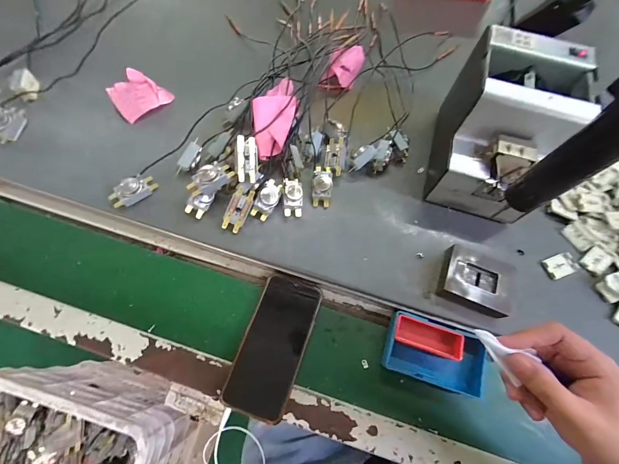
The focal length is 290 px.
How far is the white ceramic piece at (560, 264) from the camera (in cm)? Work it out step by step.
Edge pixels: (545, 271), (574, 260)
True span: about 4.2 cm
Span in the image = sqrt((574 - 545)^2 + (271 - 260)^2) = 31 px
Depth = focal length * true span / span in the image = 290 * 4.2 / 31 = 39.3 cm
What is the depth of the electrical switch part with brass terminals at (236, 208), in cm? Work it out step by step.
Edge pixels: (253, 185), (232, 233)
True span: about 6.9 cm
Span in the image = sqrt((253 - 232)^2 + (233 - 185)^2) = 52 px
Depth = focal length * true span / span in the image = 290 * 6.9 / 52 = 38.5 cm
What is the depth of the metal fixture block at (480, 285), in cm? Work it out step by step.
Edge pixels: (441, 267), (511, 296)
True span: about 9.7 cm
Span in the image = sqrt((511 - 441)^2 + (296 - 267)^2) = 76 px
Depth = focal length * true span / span in the image = 290 * 9.7 / 76 = 37.0 cm
